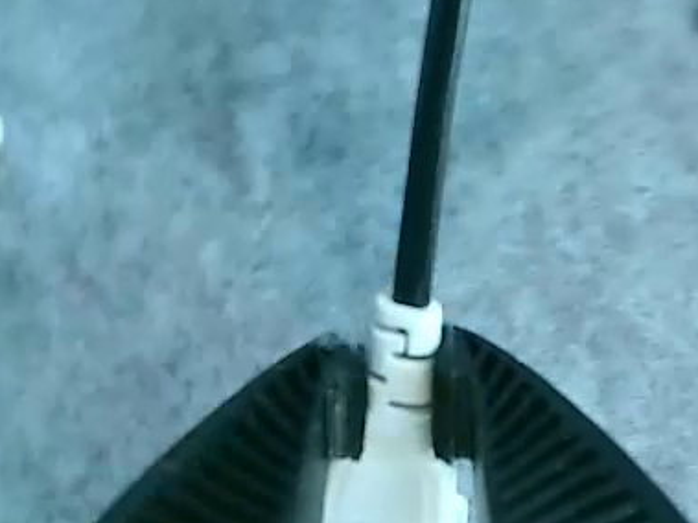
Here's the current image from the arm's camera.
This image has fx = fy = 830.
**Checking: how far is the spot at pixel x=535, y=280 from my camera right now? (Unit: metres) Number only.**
0.153

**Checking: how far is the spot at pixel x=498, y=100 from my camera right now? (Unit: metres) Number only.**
0.142

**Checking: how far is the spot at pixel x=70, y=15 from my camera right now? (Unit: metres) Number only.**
0.135

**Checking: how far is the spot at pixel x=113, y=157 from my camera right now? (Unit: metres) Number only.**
0.143

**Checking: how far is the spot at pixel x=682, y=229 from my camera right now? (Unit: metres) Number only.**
0.152

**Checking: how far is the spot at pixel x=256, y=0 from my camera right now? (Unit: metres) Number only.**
0.135

